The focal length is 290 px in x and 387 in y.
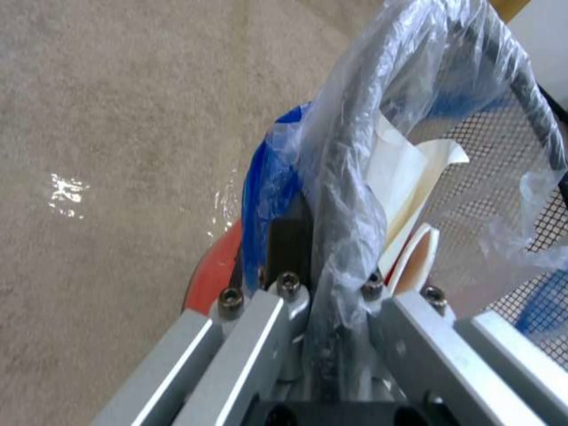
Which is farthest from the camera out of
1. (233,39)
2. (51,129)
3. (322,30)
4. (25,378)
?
(322,30)

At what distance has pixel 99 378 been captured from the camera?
335 millimetres

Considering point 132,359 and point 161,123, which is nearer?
point 132,359

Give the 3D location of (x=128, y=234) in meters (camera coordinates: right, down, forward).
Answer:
(-0.214, 0.023, 0.396)

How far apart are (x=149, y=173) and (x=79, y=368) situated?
21.2 cm

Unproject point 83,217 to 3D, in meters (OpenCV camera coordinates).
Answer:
(-0.261, 0.006, 0.374)

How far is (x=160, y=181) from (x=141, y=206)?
0.141ft

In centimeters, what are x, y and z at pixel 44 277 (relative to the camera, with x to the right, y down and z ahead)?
(-28.1, 5.9, 33.5)

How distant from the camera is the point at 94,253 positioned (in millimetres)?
368

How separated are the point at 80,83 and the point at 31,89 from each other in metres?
0.058

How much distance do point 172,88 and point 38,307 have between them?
31.7cm

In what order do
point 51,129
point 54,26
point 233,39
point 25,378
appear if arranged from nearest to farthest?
point 25,378 < point 51,129 < point 54,26 < point 233,39

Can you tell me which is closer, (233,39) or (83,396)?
(83,396)

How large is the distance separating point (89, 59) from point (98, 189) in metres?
0.170

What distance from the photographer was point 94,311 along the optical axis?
0.350 m

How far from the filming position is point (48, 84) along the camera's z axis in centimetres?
40.3

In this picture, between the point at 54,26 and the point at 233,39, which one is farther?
the point at 233,39

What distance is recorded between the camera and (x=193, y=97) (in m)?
0.525

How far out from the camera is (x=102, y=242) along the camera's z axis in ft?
1.237

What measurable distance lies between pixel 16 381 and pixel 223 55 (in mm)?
508

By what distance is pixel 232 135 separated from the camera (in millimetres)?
546

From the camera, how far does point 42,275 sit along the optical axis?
33.5 centimetres

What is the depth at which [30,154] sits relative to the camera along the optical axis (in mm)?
365
